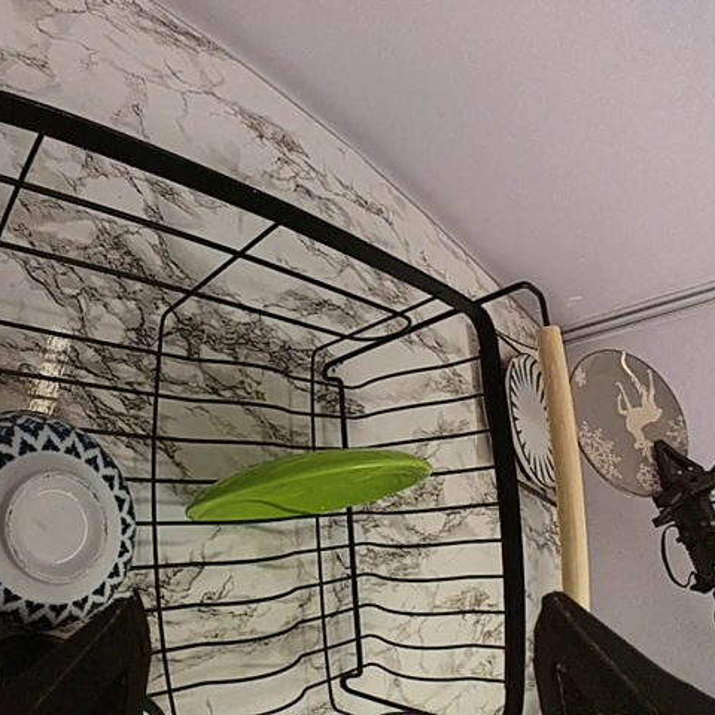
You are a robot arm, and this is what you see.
Prompt: Turning the camera which way, left or right, would fail to move the blue patterned bowl located at (30, 525) toward the centre of the frame?
Response: right

Prompt: Measured horizontally, which side edge of the photo is a shorter distance from the blue patterned bowl located at (30, 525): right or left?
Response: left

